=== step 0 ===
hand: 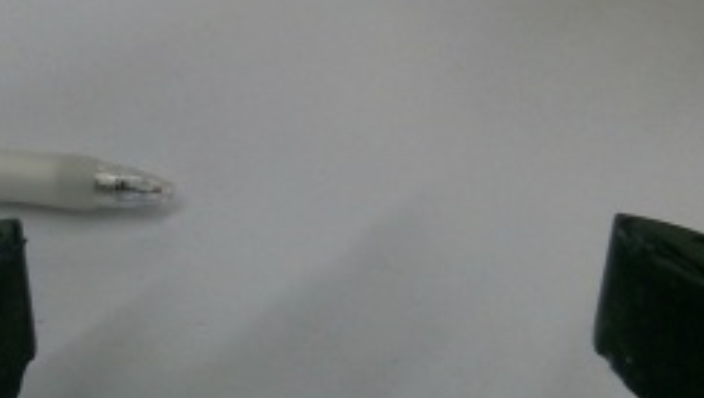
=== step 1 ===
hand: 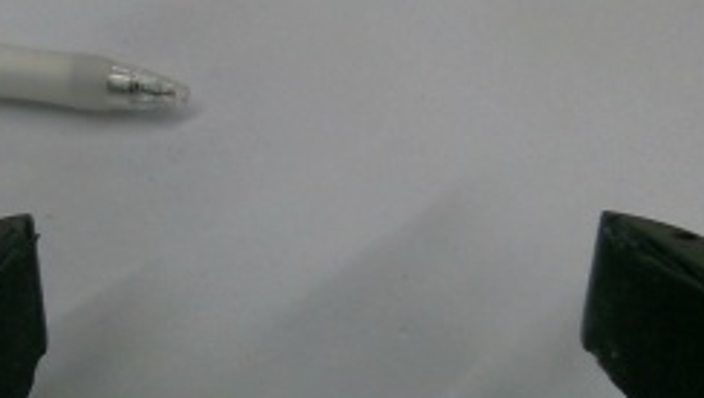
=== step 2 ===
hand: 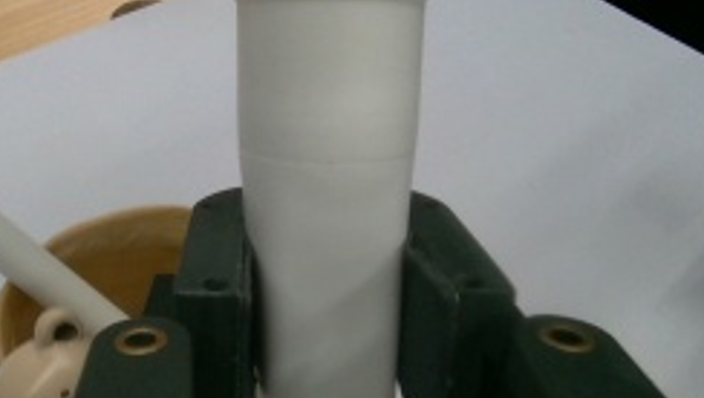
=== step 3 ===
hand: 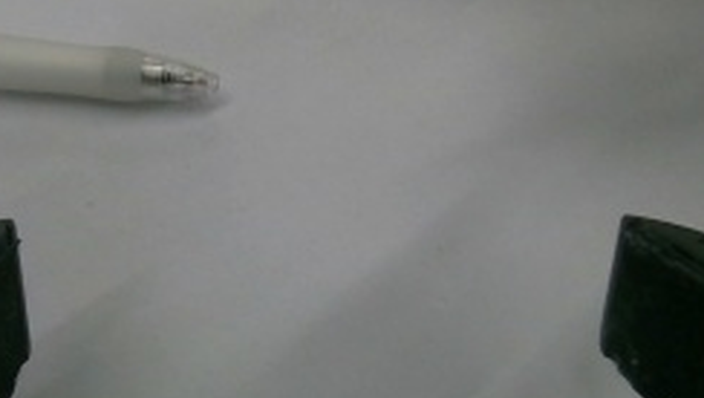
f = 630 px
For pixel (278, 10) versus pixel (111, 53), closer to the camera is pixel (111, 53).
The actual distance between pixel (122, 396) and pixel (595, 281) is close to 0.09 meters.
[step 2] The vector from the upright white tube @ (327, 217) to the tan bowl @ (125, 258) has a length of 0.14 meters.
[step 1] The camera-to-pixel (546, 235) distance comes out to 0.14 meters.
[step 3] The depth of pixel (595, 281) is 0.13 meters.
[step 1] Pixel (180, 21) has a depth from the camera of 0.14 meters.
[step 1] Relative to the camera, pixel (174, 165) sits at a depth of 0.13 meters.
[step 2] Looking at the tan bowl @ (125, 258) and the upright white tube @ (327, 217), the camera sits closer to the upright white tube.
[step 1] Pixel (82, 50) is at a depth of 0.13 meters.
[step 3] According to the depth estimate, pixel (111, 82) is 0.13 meters from the camera.
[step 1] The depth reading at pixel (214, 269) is 0.12 meters.
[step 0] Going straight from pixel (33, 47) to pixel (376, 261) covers 0.10 meters.
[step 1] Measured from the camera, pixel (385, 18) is 0.15 meters away.
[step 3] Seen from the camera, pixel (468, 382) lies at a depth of 0.12 meters.
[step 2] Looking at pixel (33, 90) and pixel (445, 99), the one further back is pixel (445, 99).
